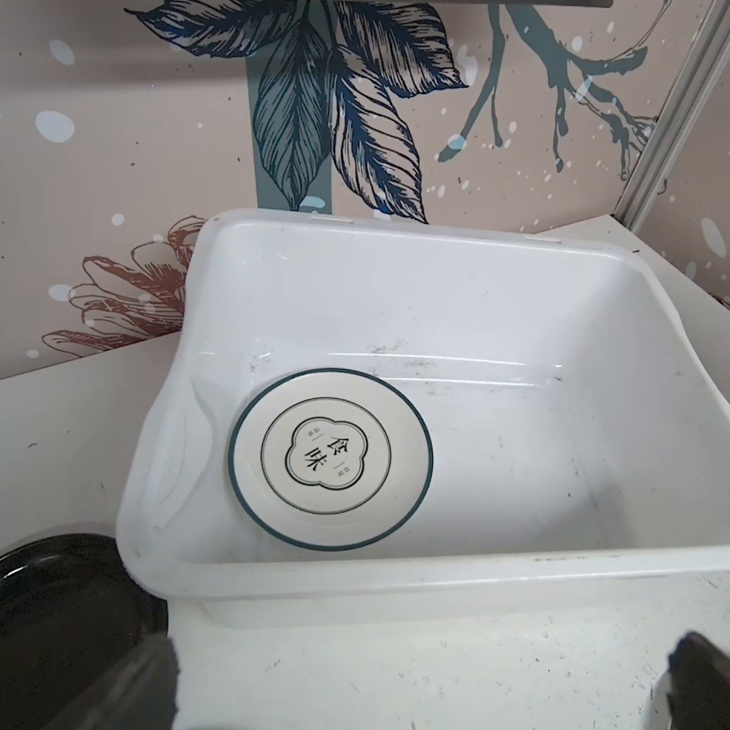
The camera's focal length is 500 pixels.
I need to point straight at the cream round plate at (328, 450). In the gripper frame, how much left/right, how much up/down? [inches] left: 3.2 / down: 7.1
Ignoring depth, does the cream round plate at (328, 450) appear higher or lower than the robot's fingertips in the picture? Higher
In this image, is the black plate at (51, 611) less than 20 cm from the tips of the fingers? Nope
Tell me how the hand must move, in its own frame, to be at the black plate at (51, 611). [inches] left: 10.0 / down: 8.1 / forward: 7.1
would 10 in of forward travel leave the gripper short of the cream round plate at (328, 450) Yep
